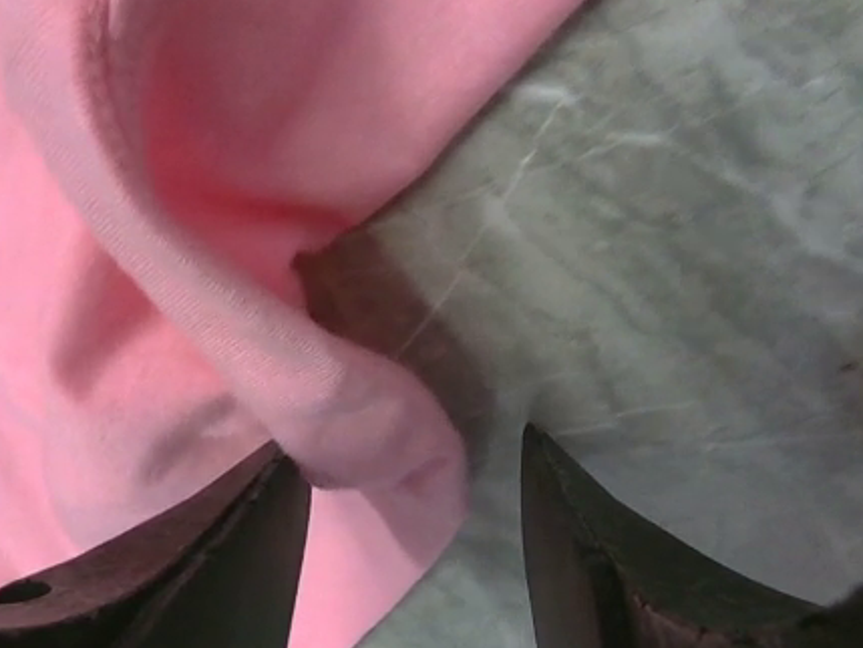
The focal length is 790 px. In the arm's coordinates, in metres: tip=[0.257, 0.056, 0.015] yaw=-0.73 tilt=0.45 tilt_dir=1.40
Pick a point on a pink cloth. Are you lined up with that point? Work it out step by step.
Pink cloth: at (83, 101)
Going straight down, the gripper lands at: (411, 448)
Error right in the picture ≈ -0.025 m
Error up in the picture ≈ 0.070 m
Picture right, in the arm's axes = (cos(yaw), sin(yaw)) = (cos(-0.73), sin(-0.73)) = (0.745, -0.667)
Picture up, in the arm's axes = (-sin(yaw), cos(yaw)) = (0.667, 0.745)
Move = error right × picture right + error up × picture up = -0.025 × (0.745, -0.667) + 0.070 × (0.667, 0.745) = (0.028, 0.069) m
Goal = tip + move = (0.257, 0.056) + (0.028, 0.069) = (0.285, 0.125) m
Distance to move = √(0.028² + 0.069²) = 0.074 m
Lined up (within 0.02 m)? 0.074 ≥ 0.02, so no
